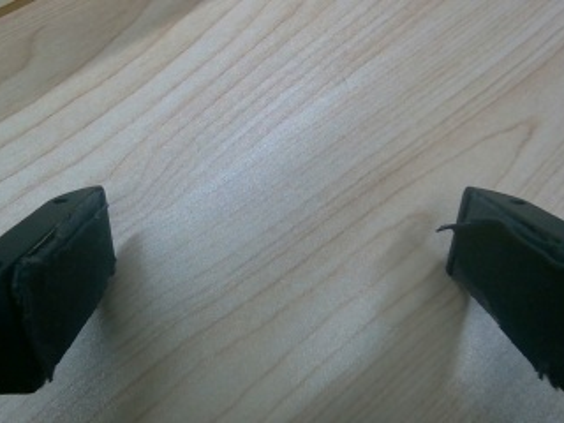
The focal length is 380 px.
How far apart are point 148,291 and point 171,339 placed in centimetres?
1.3

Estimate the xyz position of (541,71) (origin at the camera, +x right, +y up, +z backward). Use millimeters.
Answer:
(85, 46, -132)

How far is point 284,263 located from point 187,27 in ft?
0.29

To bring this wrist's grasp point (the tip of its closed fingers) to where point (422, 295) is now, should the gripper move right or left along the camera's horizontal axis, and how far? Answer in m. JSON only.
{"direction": "right", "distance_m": 0.034}

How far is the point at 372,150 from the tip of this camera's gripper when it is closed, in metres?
0.03

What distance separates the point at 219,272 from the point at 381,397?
48mm

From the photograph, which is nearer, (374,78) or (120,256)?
(120,256)

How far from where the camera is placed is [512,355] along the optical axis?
0.10 m

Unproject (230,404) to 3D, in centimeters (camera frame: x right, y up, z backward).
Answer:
(-1.2, -4.4, -8.6)

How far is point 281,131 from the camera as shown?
116 millimetres

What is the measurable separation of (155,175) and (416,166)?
75 millimetres

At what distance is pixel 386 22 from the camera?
0.14m

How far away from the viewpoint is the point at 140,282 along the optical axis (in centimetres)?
9.5

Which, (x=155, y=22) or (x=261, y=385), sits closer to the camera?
(x=261, y=385)

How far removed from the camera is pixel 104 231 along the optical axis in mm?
83

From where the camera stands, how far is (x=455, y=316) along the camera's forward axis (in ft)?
0.32

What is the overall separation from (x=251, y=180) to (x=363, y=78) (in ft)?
0.17

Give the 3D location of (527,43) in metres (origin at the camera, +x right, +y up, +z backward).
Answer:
(0.084, 0.058, -0.137)

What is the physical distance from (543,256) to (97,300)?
8.5 centimetres

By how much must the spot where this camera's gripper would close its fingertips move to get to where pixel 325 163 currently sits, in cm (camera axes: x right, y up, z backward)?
(1.1, 1.6, 0.0)

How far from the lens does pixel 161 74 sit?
12.1 centimetres

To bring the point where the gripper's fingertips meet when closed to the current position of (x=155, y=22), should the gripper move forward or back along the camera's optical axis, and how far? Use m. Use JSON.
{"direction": "forward", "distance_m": 0.019}

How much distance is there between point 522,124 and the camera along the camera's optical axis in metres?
0.12

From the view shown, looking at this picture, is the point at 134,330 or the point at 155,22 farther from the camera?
the point at 155,22

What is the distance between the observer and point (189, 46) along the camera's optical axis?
0.13 m
